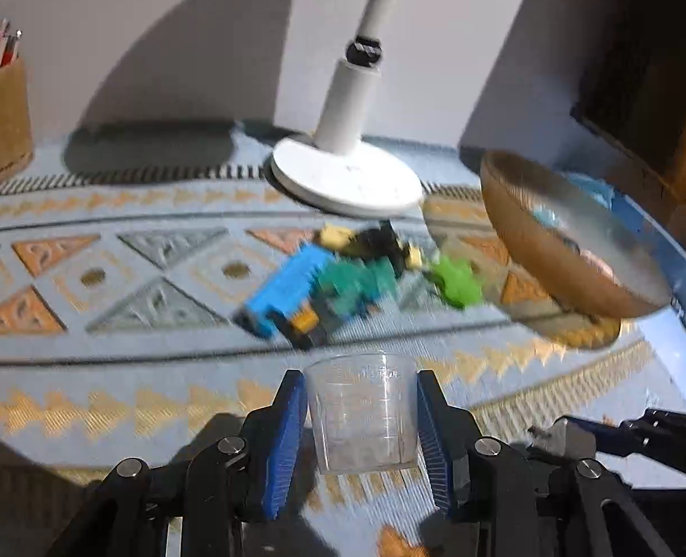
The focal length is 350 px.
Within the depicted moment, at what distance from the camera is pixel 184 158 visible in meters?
0.31

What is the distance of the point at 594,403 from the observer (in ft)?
0.68

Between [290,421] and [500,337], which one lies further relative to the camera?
[500,337]

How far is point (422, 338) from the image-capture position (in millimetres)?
216

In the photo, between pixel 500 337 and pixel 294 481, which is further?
pixel 500 337

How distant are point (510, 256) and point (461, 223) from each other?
6.4 cm

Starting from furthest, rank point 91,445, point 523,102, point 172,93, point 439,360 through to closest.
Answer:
point 523,102, point 172,93, point 439,360, point 91,445

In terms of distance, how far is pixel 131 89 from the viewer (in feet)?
0.97

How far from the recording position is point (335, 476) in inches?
5.43

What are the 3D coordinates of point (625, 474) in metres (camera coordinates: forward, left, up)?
(0.161, -0.208, -0.143)

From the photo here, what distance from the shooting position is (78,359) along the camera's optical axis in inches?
5.51

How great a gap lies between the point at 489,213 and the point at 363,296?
0.578 feet

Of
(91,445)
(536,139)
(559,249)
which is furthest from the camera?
(536,139)

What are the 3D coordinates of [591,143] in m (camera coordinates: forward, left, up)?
(0.536, -0.501, 0.282)

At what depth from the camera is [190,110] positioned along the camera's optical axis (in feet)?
1.12

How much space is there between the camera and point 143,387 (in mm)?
143

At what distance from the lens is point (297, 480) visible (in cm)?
13.3

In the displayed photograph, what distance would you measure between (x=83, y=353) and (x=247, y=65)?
1.082 ft

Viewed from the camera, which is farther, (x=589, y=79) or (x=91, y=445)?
(x=589, y=79)

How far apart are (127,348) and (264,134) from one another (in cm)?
30.9

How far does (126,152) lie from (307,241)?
228 mm

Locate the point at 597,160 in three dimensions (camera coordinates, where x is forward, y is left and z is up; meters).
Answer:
(0.574, -0.547, 0.263)

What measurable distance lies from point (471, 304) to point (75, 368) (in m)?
0.26
